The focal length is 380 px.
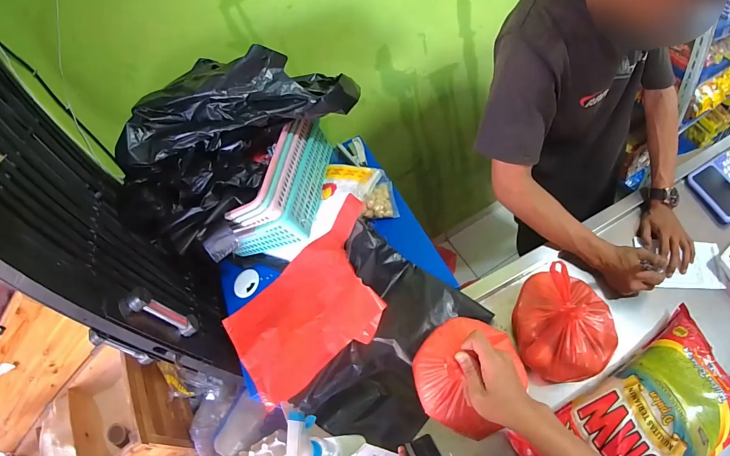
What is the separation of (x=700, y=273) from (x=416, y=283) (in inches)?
22.44

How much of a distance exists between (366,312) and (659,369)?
486 millimetres

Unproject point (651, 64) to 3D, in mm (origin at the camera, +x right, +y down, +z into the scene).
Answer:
(528, -348, 518)

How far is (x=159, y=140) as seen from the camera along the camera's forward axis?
599mm

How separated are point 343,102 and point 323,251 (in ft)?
0.972

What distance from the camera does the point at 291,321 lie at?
2.274 ft

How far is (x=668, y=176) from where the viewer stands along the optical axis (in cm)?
56.3

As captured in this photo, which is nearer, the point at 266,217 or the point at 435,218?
the point at 266,217

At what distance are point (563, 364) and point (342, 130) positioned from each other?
83.6 centimetres

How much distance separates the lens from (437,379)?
1.636 feet

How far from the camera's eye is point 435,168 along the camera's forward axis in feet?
4.396

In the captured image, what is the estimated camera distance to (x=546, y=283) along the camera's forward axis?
53.4cm

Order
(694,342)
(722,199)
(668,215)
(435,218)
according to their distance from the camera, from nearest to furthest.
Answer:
(694,342)
(668,215)
(722,199)
(435,218)

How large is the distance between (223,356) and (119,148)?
526 millimetres

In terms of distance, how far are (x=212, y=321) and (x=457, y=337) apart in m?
0.638

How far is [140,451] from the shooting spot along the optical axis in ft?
2.682

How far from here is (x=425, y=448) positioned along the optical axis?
52.1 centimetres

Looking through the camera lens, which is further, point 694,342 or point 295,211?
point 295,211

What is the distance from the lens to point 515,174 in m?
0.614

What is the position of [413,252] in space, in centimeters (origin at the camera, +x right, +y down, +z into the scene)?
(9.7, 4.8, 74.2)

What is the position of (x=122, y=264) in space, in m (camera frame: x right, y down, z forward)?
(-0.471, 0.049, 0.616)

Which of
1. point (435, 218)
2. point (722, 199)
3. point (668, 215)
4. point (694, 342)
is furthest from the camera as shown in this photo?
point (435, 218)

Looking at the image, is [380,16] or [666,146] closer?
[666,146]
